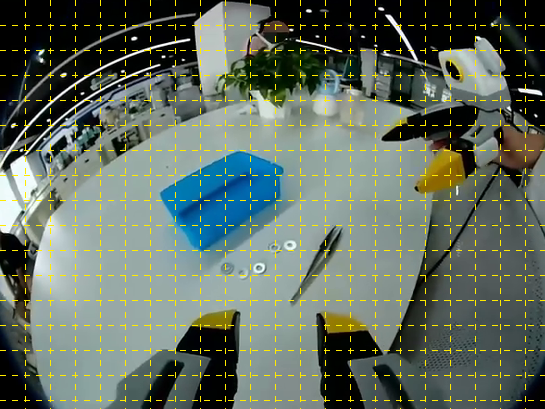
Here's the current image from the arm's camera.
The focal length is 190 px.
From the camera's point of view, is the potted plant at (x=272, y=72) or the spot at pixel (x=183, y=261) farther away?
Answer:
the potted plant at (x=272, y=72)
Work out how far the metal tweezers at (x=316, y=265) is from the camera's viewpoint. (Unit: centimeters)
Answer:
roughly 21.4 cm
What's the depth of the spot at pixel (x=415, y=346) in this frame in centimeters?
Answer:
roughly 11.4 cm
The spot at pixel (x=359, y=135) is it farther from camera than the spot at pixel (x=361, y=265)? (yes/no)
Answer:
yes
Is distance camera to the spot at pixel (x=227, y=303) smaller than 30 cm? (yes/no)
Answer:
yes
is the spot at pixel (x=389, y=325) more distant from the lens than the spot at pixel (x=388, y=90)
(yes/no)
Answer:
no
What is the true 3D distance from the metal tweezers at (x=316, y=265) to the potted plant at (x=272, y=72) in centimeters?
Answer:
roughly 56.7 cm
